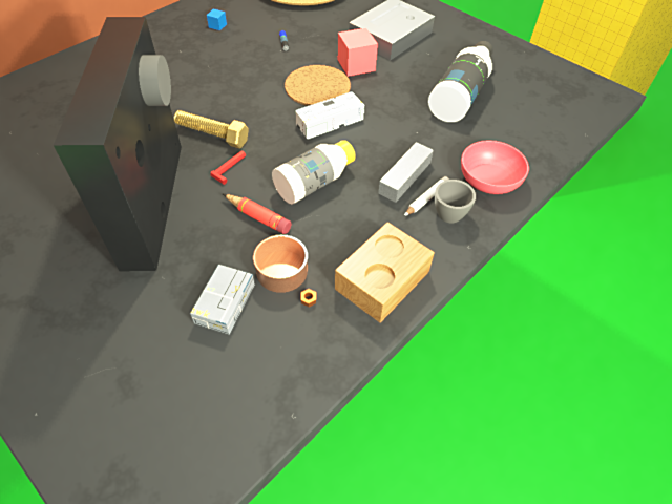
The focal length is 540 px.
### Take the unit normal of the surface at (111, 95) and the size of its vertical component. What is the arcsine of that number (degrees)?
approx. 90 deg

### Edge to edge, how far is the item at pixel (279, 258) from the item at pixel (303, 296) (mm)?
approx. 13 mm

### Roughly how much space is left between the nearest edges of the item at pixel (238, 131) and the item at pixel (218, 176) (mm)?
approx. 10 mm

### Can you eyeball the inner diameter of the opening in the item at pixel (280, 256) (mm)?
approx. 56 mm

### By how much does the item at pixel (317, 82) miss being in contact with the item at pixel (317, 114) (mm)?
approx. 17 mm

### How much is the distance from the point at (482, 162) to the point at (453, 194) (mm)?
approx. 90 mm

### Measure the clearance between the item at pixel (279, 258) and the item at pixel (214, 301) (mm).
approx. 6 mm

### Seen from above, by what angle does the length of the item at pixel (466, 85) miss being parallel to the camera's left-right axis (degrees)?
approx. 62 deg

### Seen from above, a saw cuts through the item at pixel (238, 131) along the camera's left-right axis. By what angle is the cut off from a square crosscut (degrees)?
approx. 69 deg

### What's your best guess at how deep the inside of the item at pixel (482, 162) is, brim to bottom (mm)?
approx. 27 mm

